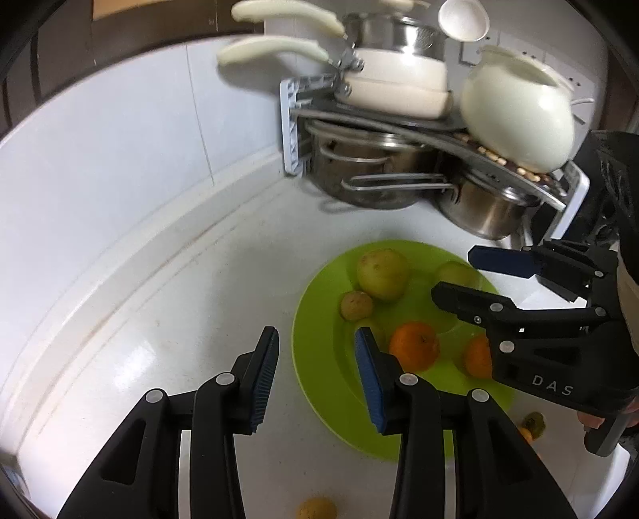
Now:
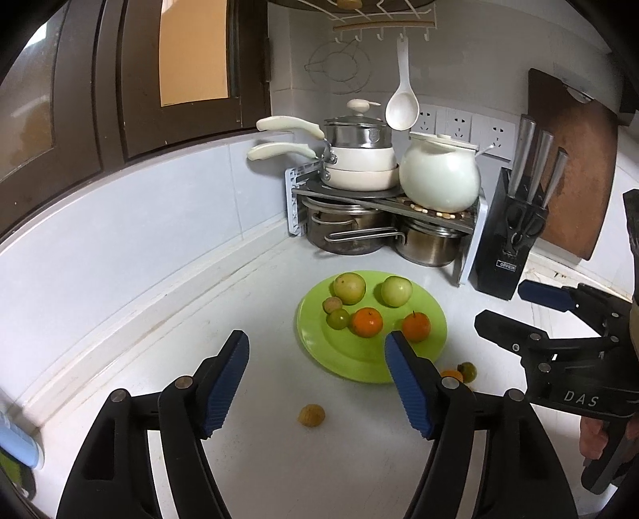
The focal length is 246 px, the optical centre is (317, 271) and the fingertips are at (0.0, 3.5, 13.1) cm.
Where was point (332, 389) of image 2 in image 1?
[350, 467]
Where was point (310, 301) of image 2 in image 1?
[316, 295]
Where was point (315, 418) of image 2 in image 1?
[322, 517]
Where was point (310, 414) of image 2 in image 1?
[315, 514]
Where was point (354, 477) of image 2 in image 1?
out of view
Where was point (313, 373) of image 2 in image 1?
[319, 437]
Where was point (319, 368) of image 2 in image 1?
[327, 429]
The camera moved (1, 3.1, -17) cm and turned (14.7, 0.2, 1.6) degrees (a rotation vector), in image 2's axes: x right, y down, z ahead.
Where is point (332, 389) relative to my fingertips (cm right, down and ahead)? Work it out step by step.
Match in image 1: (350, 467)
Lens distortion: too large to triangulate
Depth: about 27.2 cm
Right of the camera: about 1.9 cm
Down from the camera: about 14.3 cm
Offset = (right, down, depth) - fingertips = (1.9, 14.3, 27.2) - (0.0, 3.5, 13.1) = (1.9, 10.8, 14.1) cm
Would the fingertips close on that exact spot? no
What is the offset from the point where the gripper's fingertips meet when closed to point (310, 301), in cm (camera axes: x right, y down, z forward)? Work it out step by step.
Match in image 1: (316, 295)
Lens distortion: small
Without the rotation = (316, 295) rotated by (-14.7, -0.2, -1.6) degrees = (317, 362)
Shift in y = 362 - 301 = 61 px
Pixels from centre = 362 - 271 = 91 px
Depth = (focal length * move down - pixels from centre * move ahead) / shift = (246 * 3.1 - 91 * (-17)) / 61 = (762.6 - (-1547)) / 61 = 2309.6 / 61 = 37.9 cm
Right of the camera = (x - centre x) * depth / focal length = (310 - 317) * 37.9 / 246 = -1.1 cm
Down from the camera = (y - centre y) * depth / focal length = (301 - 271) * 37.9 / 246 = 4.6 cm
Offset = (right, down, depth) - fingertips = (-1.1, 4.6, 37.9) - (0.0, 3.5, 13.1) = (-1.1, 1.1, 24.8) cm
Would the fingertips close on that exact spot? no
